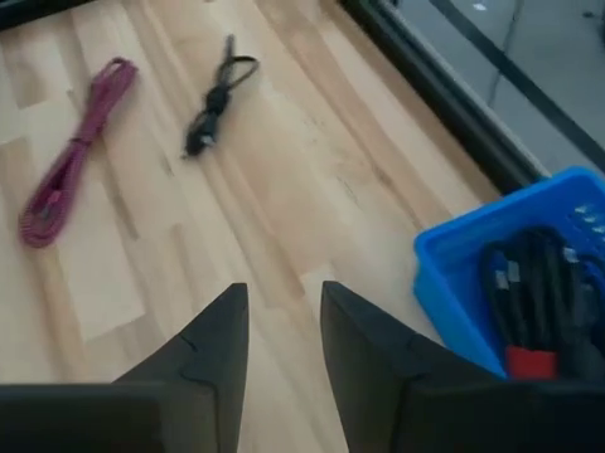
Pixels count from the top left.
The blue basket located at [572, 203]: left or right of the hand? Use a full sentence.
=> To center on the blue basket located at [572, 203], the arm must translate right.
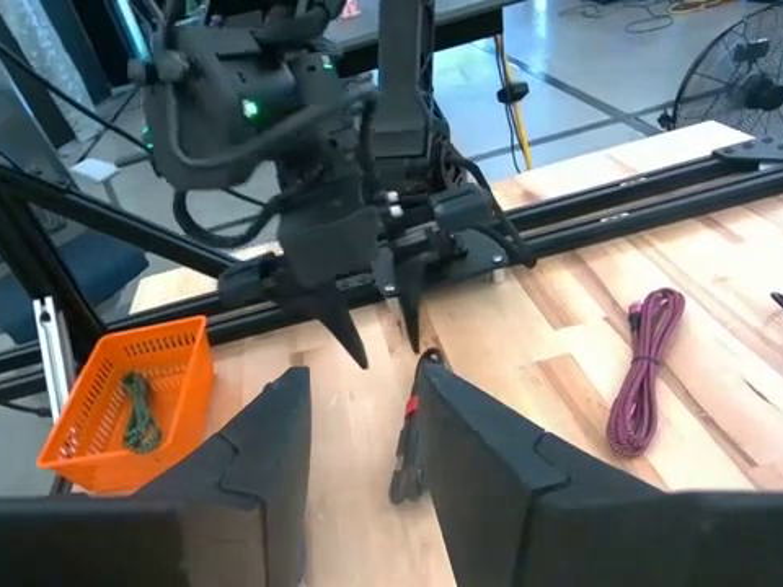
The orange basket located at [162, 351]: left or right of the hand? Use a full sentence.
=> To center on the orange basket located at [162, 351], the arm must translate left.
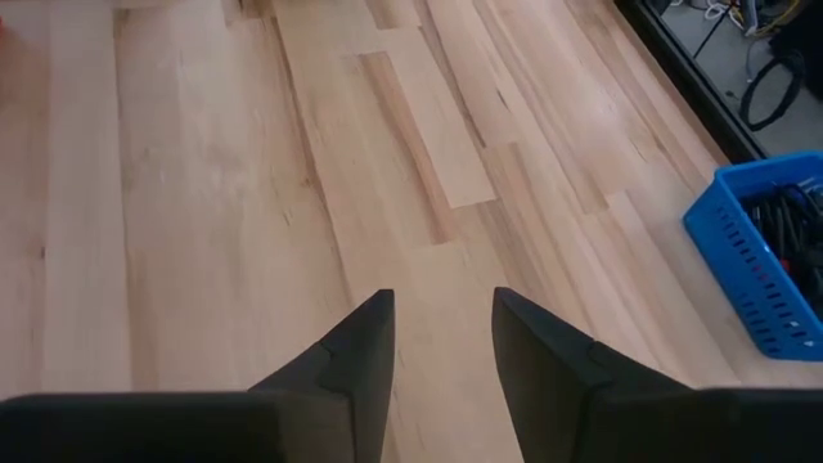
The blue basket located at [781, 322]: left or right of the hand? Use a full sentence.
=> To center on the blue basket located at [781, 322], the arm must translate right.
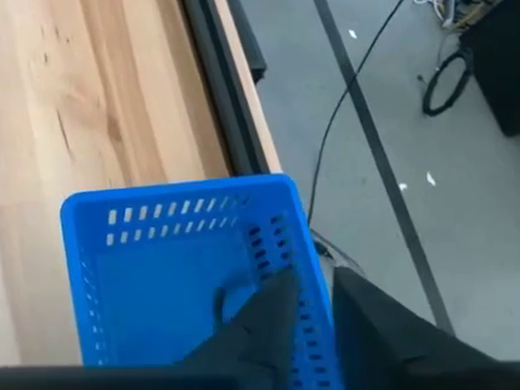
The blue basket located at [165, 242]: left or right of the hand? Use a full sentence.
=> To center on the blue basket located at [165, 242], the arm must translate left.
